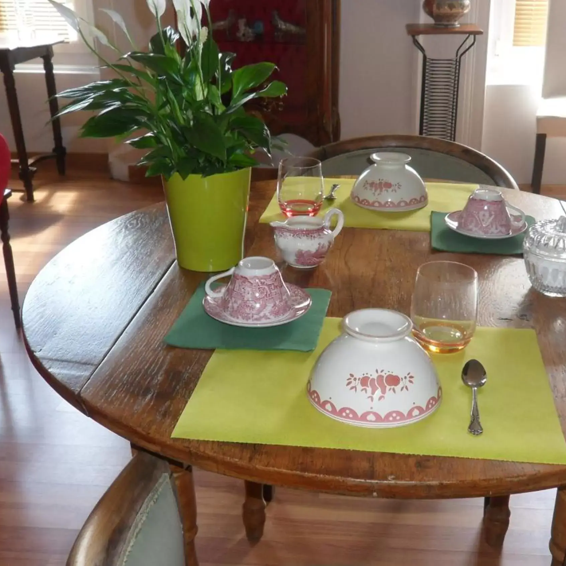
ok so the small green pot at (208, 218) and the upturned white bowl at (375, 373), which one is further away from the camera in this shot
small green pot

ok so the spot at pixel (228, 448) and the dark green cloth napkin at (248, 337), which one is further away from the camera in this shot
dark green cloth napkin at (248, 337)

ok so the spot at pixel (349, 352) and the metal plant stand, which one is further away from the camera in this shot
metal plant stand

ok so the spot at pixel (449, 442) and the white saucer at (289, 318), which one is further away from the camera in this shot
white saucer at (289, 318)

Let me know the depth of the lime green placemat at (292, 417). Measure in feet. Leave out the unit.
4.3

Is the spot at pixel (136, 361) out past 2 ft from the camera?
Yes.

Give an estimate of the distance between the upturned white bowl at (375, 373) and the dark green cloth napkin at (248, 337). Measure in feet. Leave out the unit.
0.8

